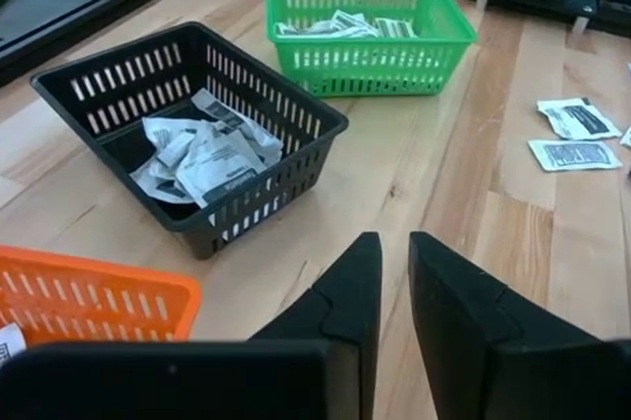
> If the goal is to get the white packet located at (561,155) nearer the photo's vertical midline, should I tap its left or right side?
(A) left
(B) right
(B) right
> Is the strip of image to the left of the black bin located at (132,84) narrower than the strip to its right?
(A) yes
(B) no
(A) yes
